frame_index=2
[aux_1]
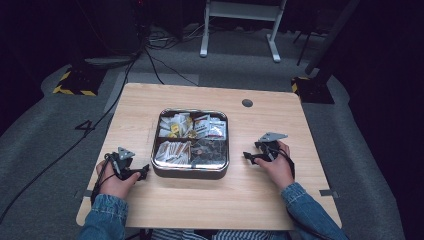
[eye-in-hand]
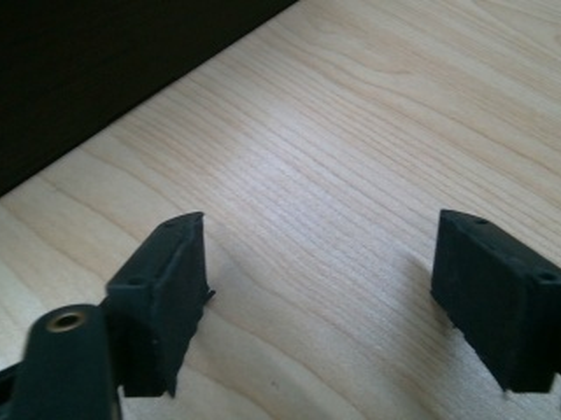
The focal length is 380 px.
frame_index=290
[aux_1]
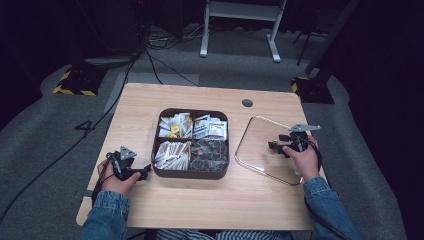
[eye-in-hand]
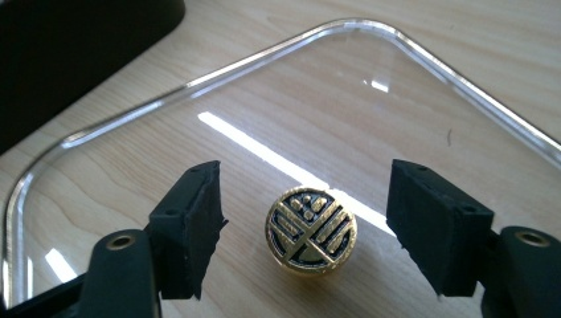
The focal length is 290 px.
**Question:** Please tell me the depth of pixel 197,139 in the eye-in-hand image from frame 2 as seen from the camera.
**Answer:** 13.3 cm

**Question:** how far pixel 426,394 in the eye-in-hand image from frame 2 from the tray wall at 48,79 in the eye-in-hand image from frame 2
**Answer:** 13.2 cm

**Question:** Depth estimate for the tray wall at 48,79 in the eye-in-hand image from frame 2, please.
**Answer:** 10.8 cm

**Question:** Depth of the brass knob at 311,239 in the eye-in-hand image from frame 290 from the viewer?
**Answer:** 10.0 cm

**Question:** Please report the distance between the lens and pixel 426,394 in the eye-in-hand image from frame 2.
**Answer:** 9.2 cm

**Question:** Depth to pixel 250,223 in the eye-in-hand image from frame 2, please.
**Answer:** 11.7 cm

